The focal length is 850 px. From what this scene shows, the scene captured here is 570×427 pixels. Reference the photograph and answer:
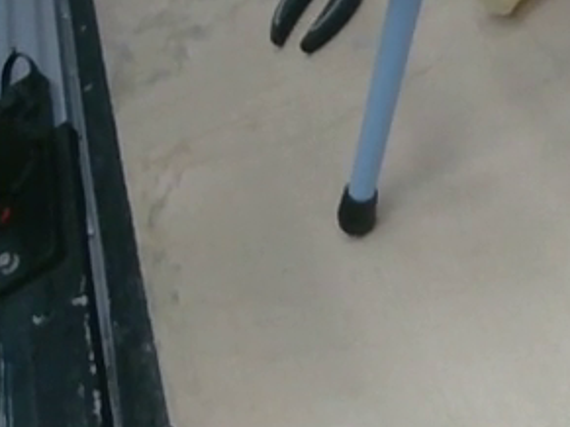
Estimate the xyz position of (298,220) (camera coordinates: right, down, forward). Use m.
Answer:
(0.009, 0.004, 0.478)

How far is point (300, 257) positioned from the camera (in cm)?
46.1

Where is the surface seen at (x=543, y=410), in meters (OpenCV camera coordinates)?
(0.107, 0.082, 0.339)

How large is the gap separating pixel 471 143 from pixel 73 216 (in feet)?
0.909

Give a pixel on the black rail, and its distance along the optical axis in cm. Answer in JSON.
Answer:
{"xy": [38, 288], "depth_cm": 56.5}

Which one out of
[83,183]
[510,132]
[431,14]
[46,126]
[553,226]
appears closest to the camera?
[553,226]

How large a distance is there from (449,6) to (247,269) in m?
0.194

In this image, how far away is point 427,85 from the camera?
475 millimetres

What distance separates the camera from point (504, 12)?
46.0 cm

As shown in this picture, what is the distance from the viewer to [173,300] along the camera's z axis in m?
0.500

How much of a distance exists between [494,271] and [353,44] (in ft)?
0.656

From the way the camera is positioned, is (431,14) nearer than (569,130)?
No

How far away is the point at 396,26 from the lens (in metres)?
0.353

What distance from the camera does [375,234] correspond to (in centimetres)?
44.1

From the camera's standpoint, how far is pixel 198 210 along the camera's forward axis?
0.530 metres

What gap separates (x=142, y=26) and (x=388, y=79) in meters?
0.351

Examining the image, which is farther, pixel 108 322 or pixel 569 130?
pixel 108 322

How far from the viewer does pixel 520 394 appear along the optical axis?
0.349 metres
